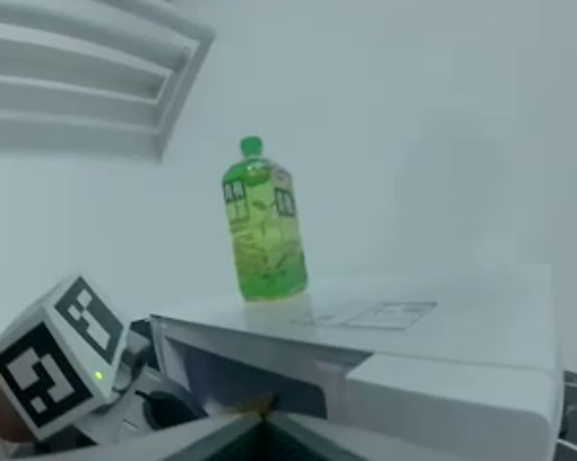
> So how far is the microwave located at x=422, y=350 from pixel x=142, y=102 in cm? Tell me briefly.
It comes to 170.6 centimeters.
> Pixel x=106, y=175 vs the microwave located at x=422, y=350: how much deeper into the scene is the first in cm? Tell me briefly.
Approximately 109.3 centimeters.
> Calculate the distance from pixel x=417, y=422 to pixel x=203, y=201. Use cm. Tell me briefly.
Just about 121.2 centimeters.
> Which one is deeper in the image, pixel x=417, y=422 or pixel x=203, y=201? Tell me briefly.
I'd go with pixel x=203, y=201.
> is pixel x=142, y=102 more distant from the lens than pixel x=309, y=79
yes
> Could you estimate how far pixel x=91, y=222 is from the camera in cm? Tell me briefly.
I'd say 113.4 centimeters.
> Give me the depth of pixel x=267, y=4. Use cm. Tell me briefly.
It's 97.4 centimeters away.
